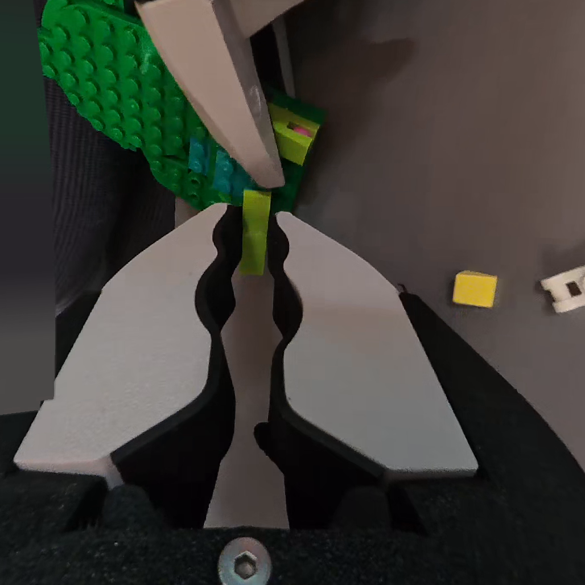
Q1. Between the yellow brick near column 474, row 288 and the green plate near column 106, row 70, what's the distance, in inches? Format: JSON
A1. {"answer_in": 4.6}

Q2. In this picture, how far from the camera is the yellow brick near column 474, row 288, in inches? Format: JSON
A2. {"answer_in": 4.8}

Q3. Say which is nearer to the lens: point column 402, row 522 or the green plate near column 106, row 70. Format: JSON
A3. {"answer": "point column 402, row 522"}

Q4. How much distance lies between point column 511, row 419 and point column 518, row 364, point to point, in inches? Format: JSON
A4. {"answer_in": 2.1}

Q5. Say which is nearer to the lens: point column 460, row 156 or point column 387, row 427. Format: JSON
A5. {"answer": "point column 387, row 427"}

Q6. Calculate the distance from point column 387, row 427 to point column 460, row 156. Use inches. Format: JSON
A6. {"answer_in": 3.1}

